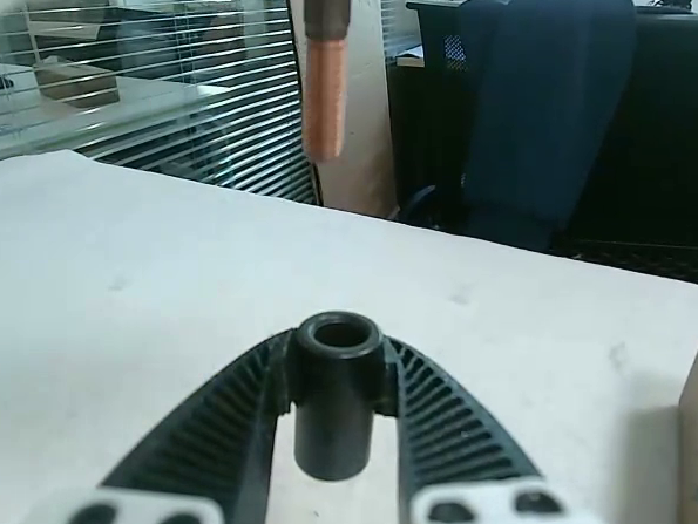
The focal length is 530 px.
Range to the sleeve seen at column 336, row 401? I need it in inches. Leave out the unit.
4.9
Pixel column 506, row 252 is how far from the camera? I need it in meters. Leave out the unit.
0.449
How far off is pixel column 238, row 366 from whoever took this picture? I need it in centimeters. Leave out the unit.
11.8
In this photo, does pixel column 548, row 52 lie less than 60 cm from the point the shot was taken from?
yes
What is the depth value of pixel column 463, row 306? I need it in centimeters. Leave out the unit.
37.9
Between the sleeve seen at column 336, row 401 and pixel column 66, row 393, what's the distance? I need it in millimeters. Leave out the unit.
249
